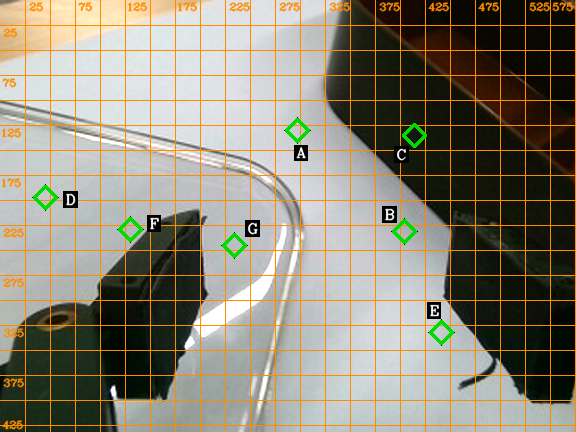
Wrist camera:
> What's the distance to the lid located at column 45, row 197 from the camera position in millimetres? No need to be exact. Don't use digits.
one hundred ninety-one millimetres
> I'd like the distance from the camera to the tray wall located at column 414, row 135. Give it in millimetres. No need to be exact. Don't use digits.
one hundred ninety-two millimetres
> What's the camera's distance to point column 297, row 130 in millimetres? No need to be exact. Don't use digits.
two hundred twenty-six millimetres
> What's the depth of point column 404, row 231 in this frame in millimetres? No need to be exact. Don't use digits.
one hundred ninety-six millimetres
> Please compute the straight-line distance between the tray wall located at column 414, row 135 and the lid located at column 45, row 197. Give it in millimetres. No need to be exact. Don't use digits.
one hundred eighty-four millimetres
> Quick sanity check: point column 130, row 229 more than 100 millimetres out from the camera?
yes
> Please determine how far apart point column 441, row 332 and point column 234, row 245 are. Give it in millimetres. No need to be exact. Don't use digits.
one hundred two millimetres
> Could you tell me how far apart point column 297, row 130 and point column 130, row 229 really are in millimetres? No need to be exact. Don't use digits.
one hundred six millimetres
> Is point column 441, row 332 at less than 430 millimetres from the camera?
yes
